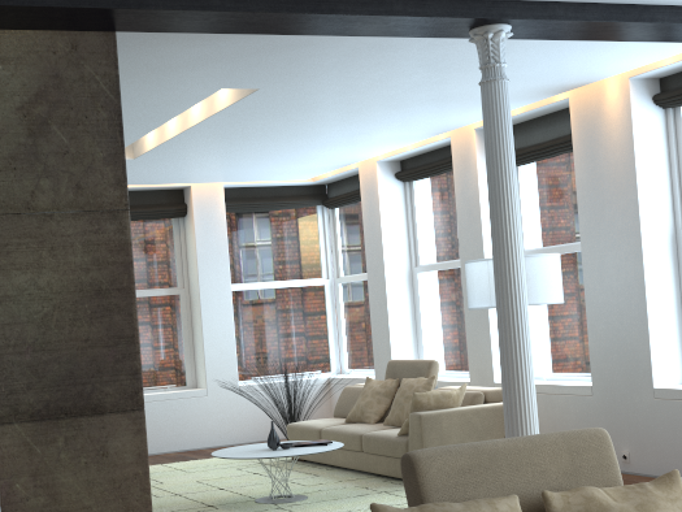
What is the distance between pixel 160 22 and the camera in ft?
18.5

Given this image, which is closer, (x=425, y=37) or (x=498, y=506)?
(x=498, y=506)

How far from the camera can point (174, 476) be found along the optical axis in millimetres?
10529

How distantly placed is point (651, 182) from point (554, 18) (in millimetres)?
2909

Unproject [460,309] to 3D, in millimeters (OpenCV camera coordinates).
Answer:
(1185, 545, 11733)

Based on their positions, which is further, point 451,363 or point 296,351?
point 296,351

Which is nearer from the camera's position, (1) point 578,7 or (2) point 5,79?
(2) point 5,79

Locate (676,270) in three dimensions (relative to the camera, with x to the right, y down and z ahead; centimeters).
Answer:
(252, 12, 905)

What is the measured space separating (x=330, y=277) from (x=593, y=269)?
5188mm

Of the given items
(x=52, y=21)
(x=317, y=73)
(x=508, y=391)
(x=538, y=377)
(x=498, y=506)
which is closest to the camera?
(x=498, y=506)

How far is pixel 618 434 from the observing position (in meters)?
9.22

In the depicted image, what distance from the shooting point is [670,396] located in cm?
871

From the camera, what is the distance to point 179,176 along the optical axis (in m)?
12.1

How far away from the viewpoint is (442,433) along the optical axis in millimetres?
9072

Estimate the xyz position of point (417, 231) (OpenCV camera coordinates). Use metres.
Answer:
(0.80, -0.25, 12.46)

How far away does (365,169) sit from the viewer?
12651mm

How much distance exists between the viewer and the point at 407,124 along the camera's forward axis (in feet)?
33.3

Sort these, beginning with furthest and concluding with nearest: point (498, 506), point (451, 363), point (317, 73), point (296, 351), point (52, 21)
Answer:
point (296, 351), point (451, 363), point (317, 73), point (52, 21), point (498, 506)

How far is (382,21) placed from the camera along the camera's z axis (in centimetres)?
608

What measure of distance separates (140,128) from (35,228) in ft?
12.1

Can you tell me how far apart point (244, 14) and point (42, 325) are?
181 centimetres

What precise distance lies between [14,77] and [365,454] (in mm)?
5325

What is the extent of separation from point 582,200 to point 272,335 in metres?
5.23
